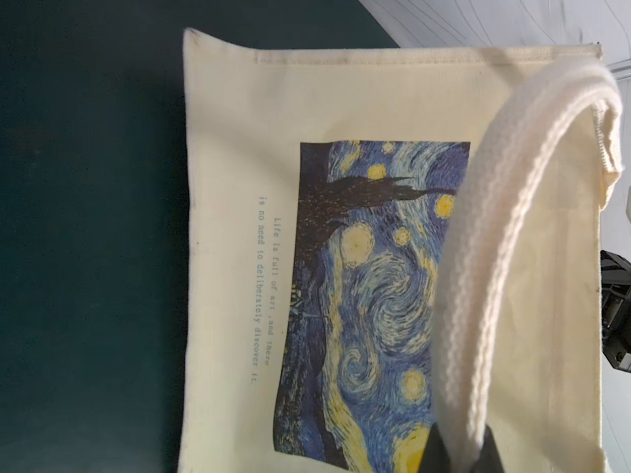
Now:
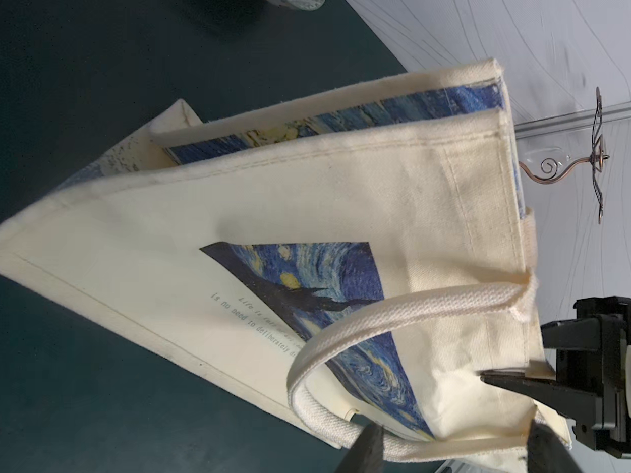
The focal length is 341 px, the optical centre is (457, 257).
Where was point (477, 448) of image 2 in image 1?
moved
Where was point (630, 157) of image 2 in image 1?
[630, 120]
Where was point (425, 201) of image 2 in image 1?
moved
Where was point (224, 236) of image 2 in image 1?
moved
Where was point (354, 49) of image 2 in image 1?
[323, 5]
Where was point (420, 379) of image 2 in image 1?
moved
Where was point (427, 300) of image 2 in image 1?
moved
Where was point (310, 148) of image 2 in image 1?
moved
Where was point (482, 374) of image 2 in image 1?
moved
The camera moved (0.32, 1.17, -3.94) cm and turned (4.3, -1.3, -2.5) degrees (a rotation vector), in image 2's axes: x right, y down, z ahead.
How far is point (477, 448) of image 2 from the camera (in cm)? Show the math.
Match in image 1: it moved, so can't triangulate
Depth ≈ 25.5 cm
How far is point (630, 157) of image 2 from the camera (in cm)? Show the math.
Match in image 1: (630, 120)
Lens distortion: small, but non-square pixels can throw off triangulation
Depth ≈ 83.6 cm
